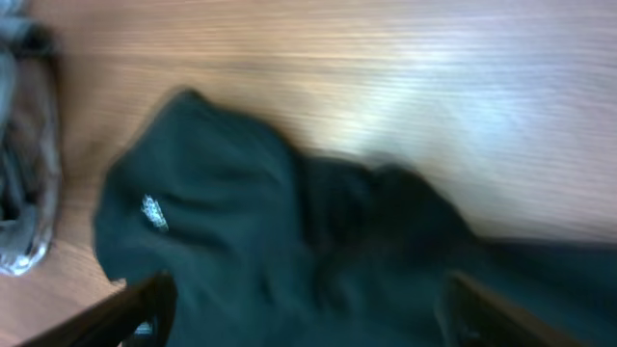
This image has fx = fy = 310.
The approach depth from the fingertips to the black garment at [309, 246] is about 0.11 metres.
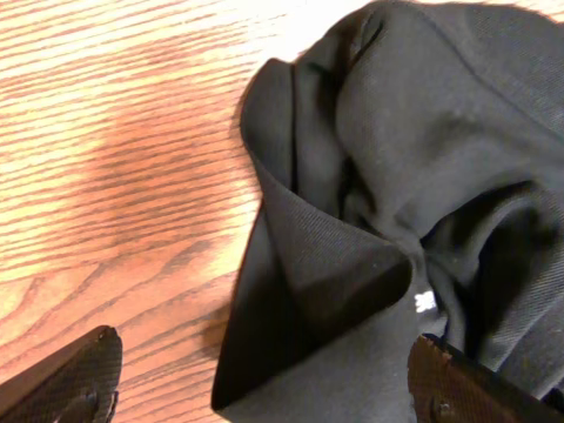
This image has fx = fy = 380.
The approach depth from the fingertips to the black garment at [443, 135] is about 0.08 metres.
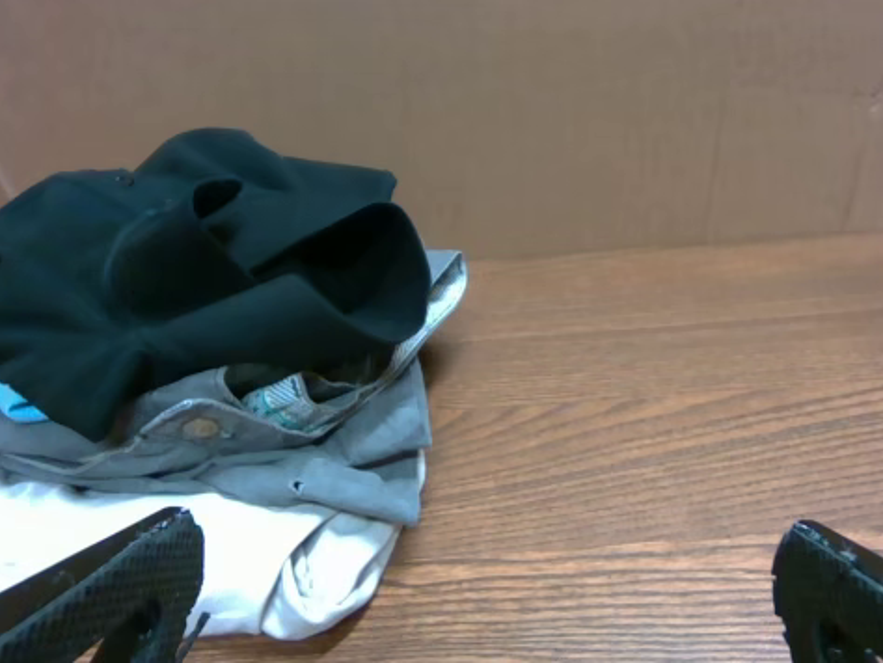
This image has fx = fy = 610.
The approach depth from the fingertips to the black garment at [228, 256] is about 0.20 metres.
